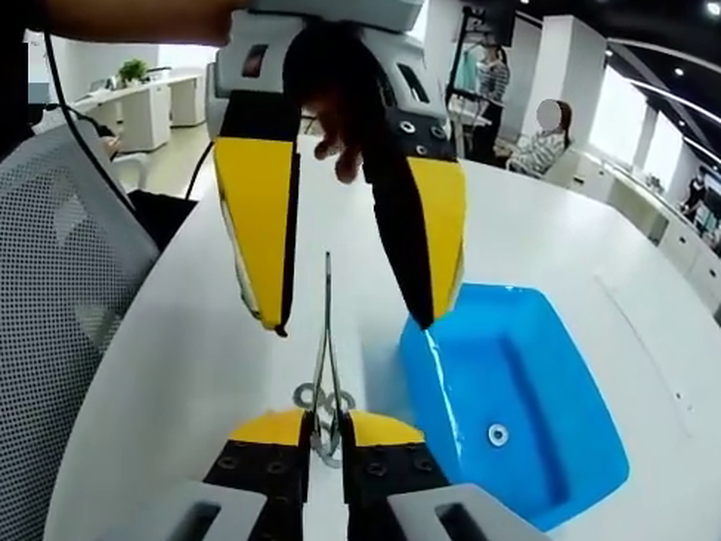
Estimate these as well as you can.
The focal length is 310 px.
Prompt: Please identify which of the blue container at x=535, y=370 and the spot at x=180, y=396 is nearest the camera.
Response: The spot at x=180, y=396 is closer.

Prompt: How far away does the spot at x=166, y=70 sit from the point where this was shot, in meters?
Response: It's roughly 2.928 m from the lens.

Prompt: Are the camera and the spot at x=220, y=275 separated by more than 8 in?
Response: yep

